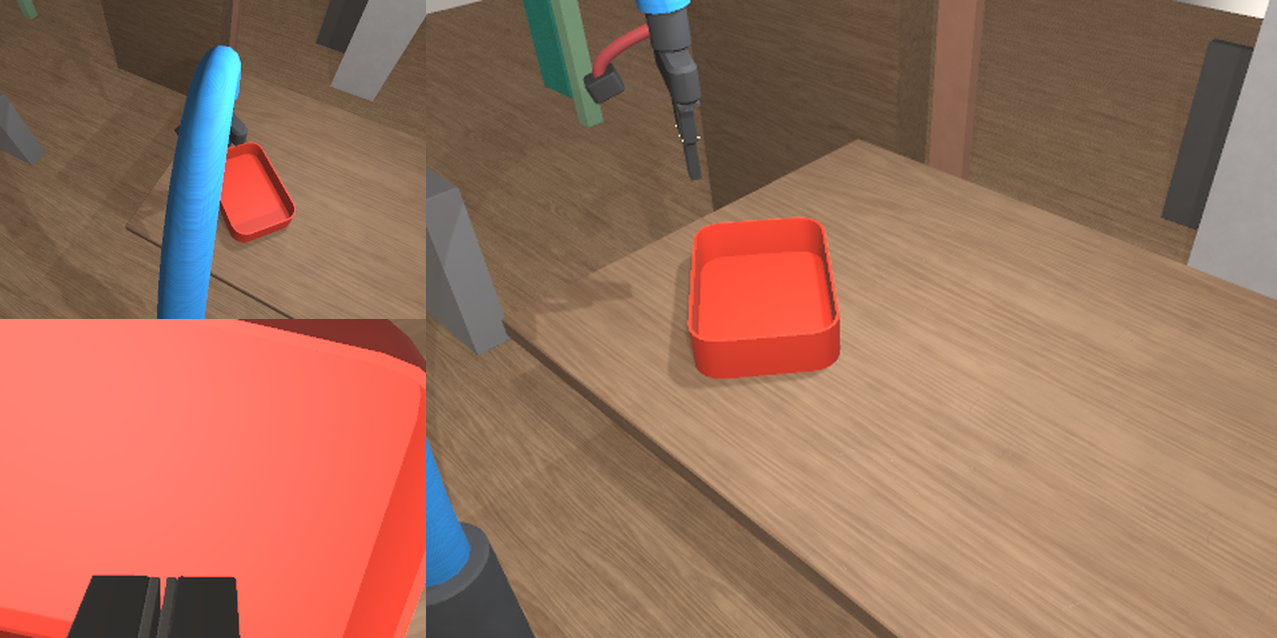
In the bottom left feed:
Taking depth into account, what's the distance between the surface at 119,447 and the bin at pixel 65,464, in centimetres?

2.4

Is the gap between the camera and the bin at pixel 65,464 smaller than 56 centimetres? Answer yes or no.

Yes

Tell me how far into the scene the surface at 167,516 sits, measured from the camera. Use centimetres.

32.8

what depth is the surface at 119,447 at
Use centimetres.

31.5

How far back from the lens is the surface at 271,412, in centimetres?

30.5

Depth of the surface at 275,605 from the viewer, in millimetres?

345

